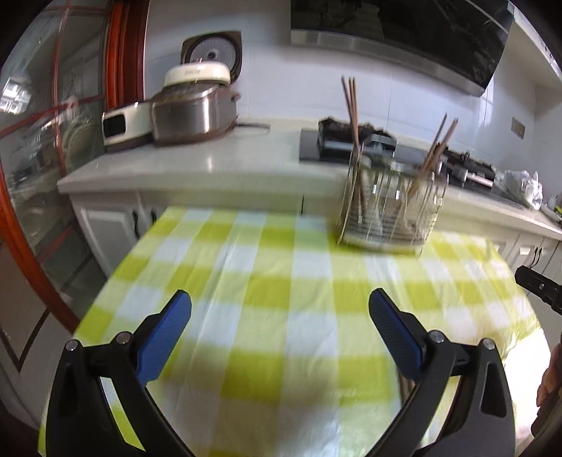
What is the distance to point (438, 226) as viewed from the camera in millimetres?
395

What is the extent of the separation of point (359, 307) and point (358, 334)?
0.042m

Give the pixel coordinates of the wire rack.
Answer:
(386,214)

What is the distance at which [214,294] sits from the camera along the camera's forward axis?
0.866ft

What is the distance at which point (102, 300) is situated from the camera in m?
0.226

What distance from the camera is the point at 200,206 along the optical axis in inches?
17.22

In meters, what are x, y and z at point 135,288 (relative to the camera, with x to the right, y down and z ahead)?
(-0.209, 0.082, 0.256)

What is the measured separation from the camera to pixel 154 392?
0.478 ft

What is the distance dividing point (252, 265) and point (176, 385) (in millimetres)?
196

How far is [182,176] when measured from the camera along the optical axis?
1.236 feet

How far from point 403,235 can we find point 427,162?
134mm

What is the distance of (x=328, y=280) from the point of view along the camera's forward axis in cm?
29.1

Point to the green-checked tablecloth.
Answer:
(266, 295)

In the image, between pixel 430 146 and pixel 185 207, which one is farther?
pixel 430 146

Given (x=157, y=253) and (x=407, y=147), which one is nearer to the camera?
(x=157, y=253)

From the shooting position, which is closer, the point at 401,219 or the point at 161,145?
the point at 401,219

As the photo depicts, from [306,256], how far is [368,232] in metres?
0.105

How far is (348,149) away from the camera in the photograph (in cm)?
52.2

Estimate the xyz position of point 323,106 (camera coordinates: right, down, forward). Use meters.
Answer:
(0.182, -0.522, 0.787)
